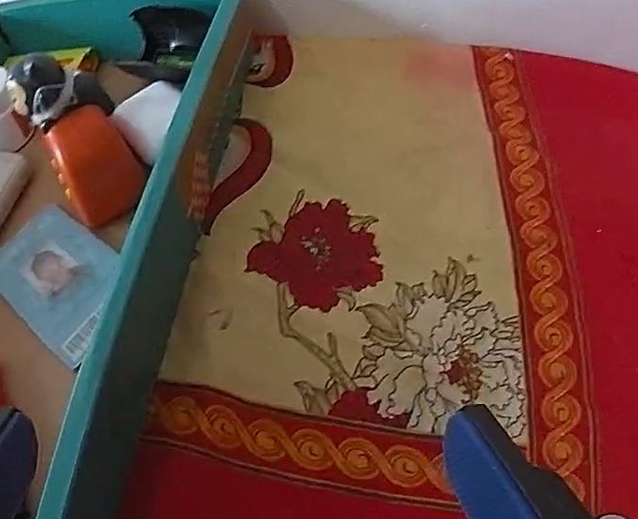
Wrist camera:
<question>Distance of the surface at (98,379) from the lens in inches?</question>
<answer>7.1 inches.</answer>
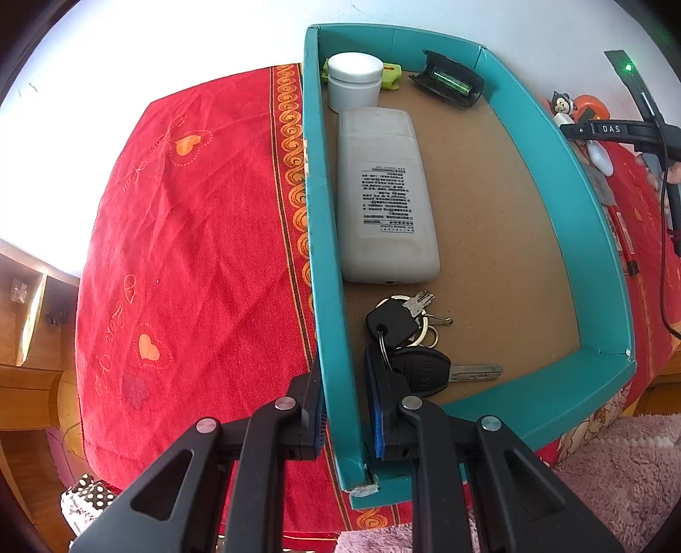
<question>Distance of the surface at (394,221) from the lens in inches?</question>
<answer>5.5 inches.</answer>
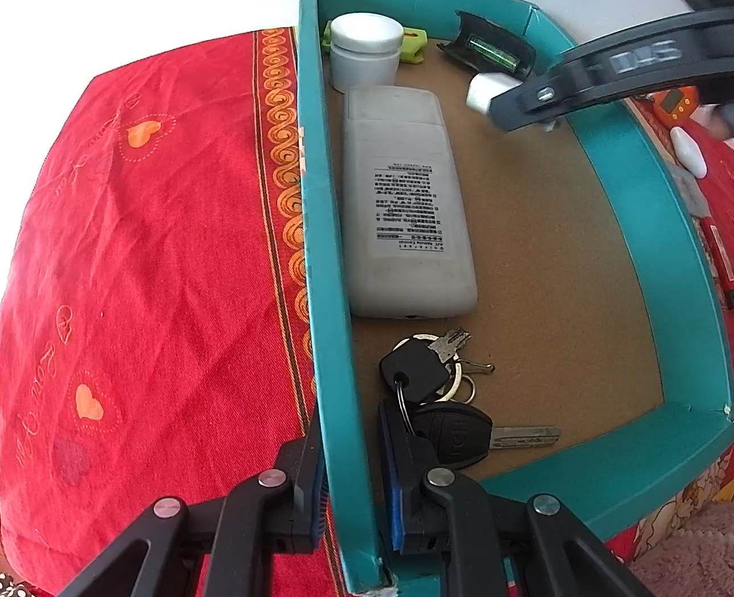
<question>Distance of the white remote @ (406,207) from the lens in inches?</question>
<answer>5.7 inches.</answer>
